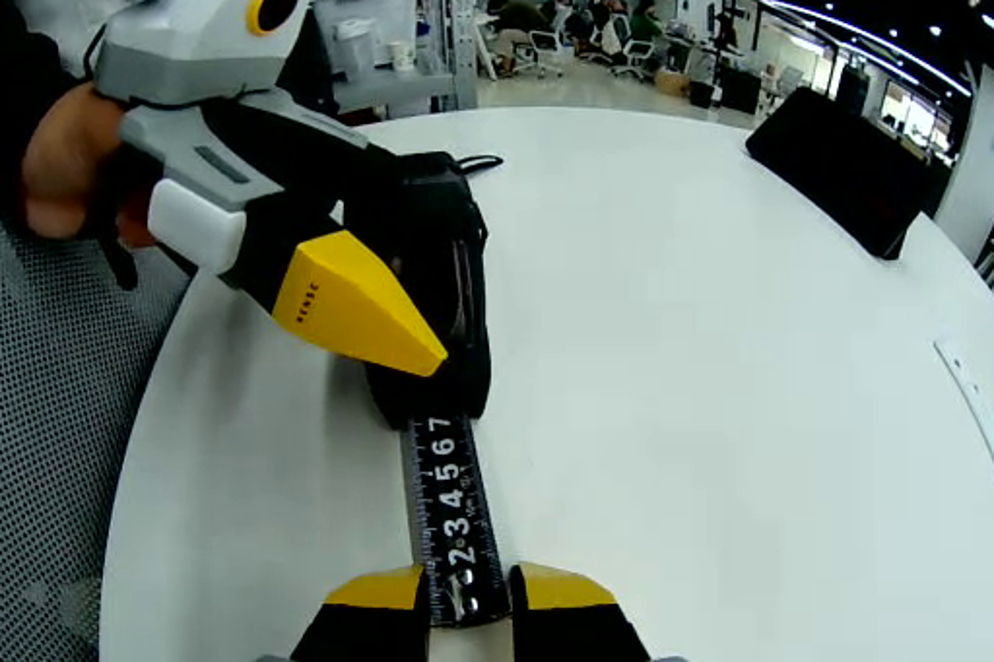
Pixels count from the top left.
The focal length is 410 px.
From the viewpoint of this photo, the blade is 12.9 cm away.
The breadth of the blade is about 2.3 cm.
